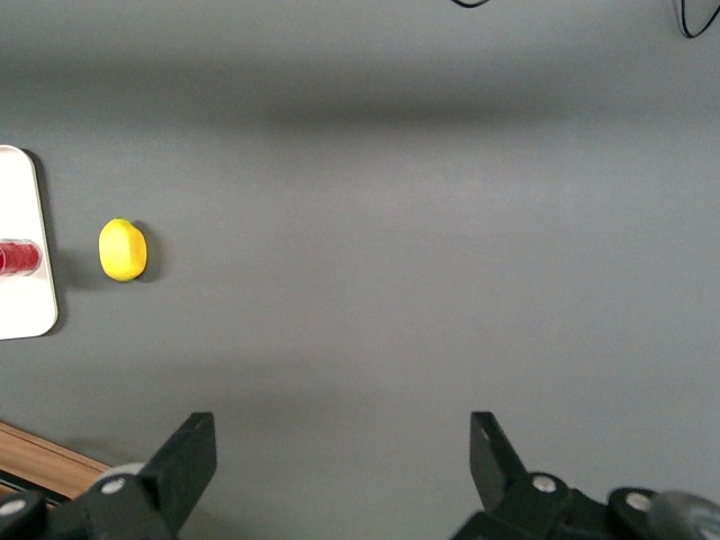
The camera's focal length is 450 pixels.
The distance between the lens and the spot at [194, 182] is 0.571 meters.
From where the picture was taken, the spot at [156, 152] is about 0.566 meters away.
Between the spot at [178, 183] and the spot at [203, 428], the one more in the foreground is the spot at [203, 428].
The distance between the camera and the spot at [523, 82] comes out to 0.561 meters.
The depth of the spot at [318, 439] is 0.616 meters.
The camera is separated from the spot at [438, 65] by 0.556 meters.
